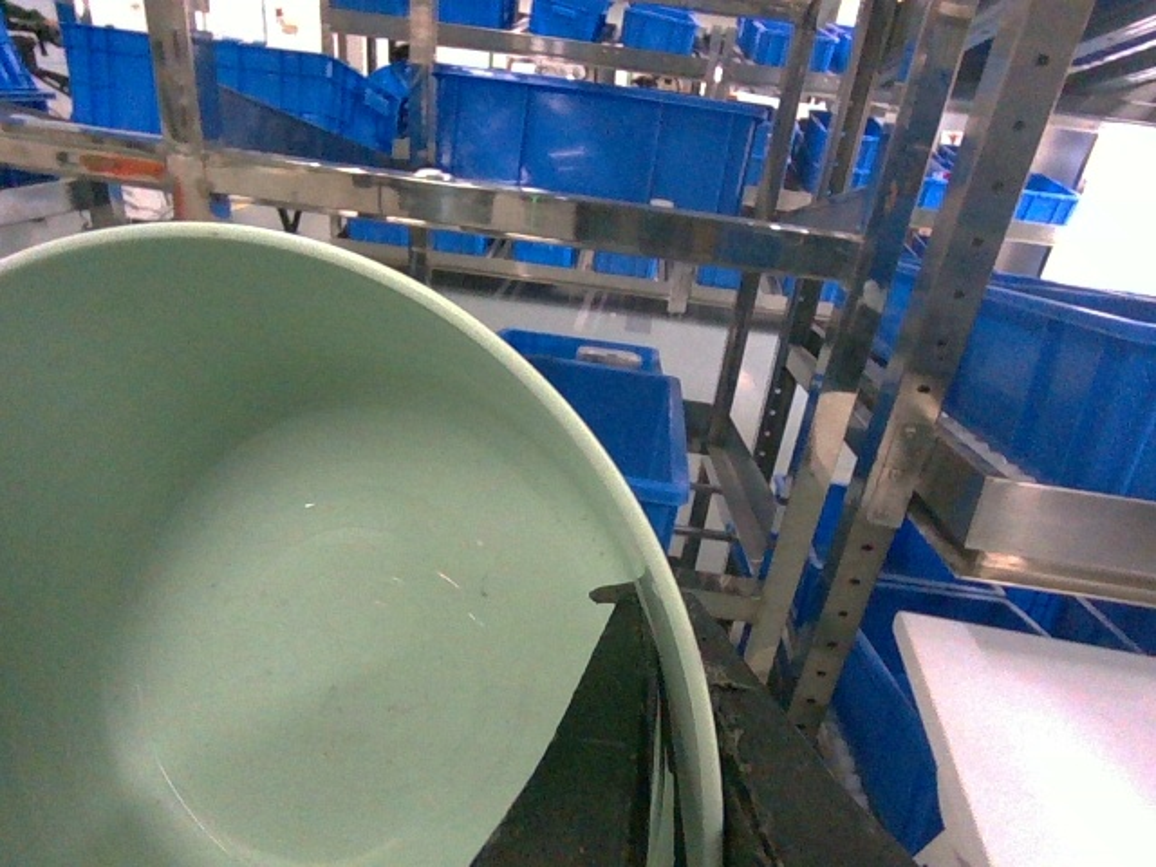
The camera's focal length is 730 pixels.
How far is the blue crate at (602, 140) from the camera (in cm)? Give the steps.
Real span: about 43.0 cm
Endpoints: (440, 120), (746, 159)
Span in pixels = sqrt((746 - 440)^2 + (159 - 120)^2) = 308 px
Depth = focal length * real span / span in pixels = 730 * 43.0 / 308 = 101.9 cm
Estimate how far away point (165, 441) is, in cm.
11.1
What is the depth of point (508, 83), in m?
0.984
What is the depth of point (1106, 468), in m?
0.656
